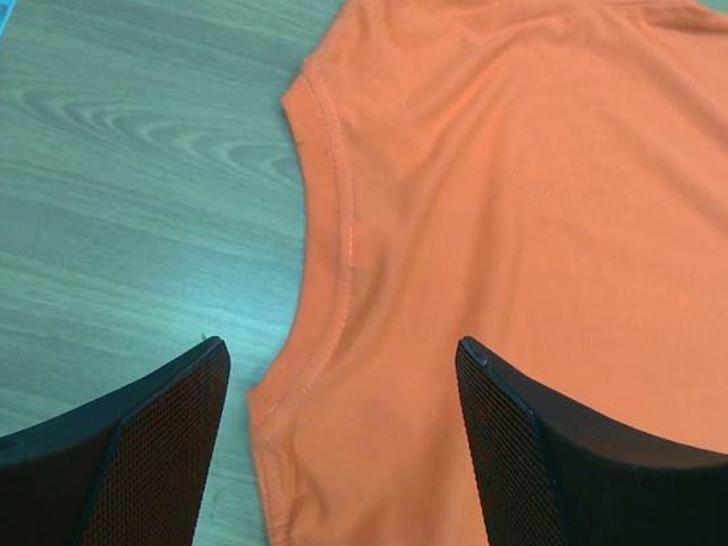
| distance pixel (468, 286) to pixel (77, 311) (cm) | 21.5 |
| pixel (710, 401) to pixel (427, 146) dist (cm) | 23.2 |
| d(pixel (380, 257), pixel (553, 359)) (cm) | 11.8 |
| pixel (468, 286) z distance from camera (cm) | 30.4 |
